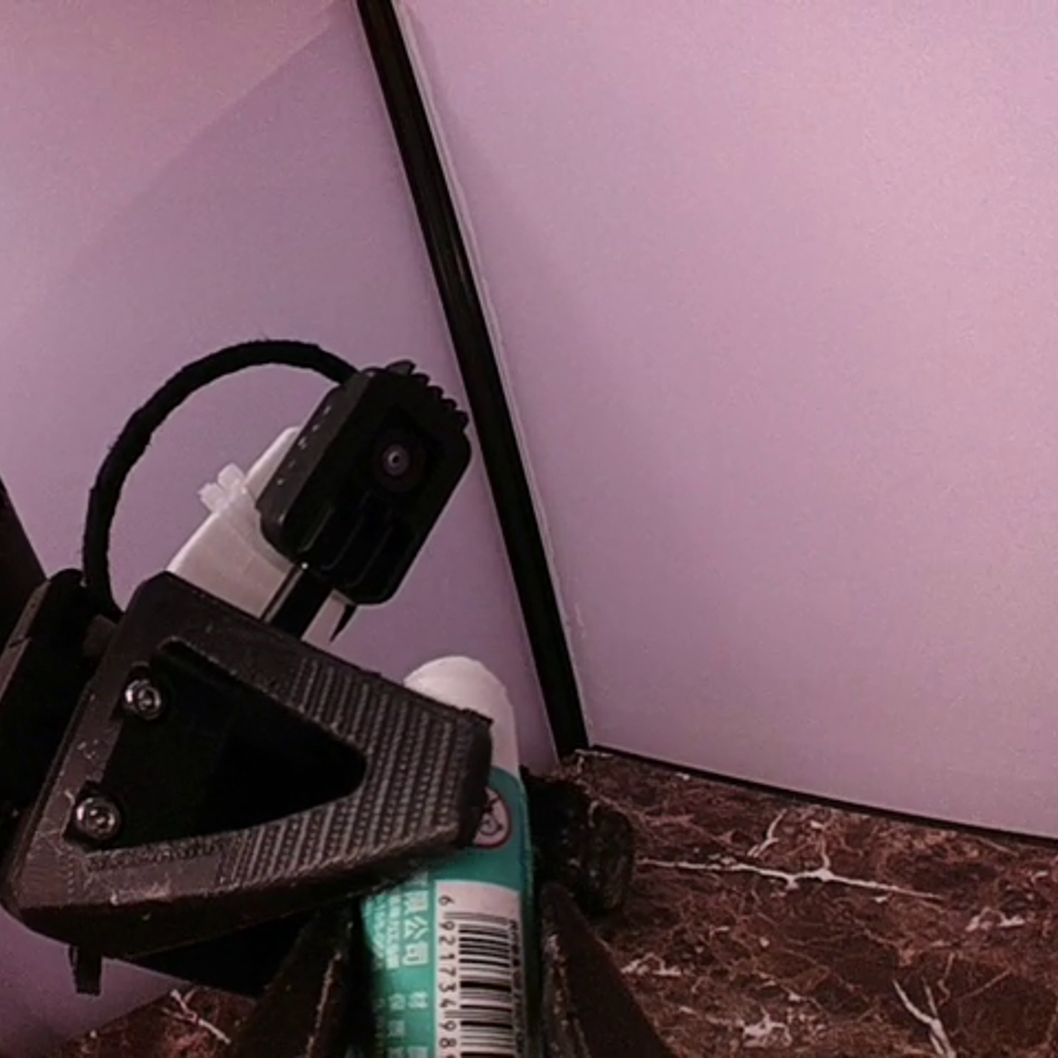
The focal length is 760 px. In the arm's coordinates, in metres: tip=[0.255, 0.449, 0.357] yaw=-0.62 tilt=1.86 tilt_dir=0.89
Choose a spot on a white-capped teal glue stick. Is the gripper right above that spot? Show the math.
White-capped teal glue stick: at (450, 937)
Where the gripper would land: (444, 913)
Error right in the picture ≈ 0.003 m
Error up in the picture ≈ -0.014 m
Picture right, in the arm's axes = (cos(yaw), sin(yaw)) = (cos(-0.62), sin(-0.62)) = (0.814, -0.581)
Picture up, in the arm's axes = (-sin(yaw), cos(yaw)) = (0.581, 0.814)
Move = error right · picture right + error up · picture up = 0.003 · (0.814, -0.581) + (-0.014) · (0.581, 0.814) = (-0.006, -0.013) m
Target = tip + move = (0.255, 0.449) + (-0.006, -0.013) = (0.249, 0.436) m
Length of the move = √((-0.006)² + (-0.013)²) = 0.014 m
Lined up (within 0.02 m)? 0.014 < 0.02, so yes
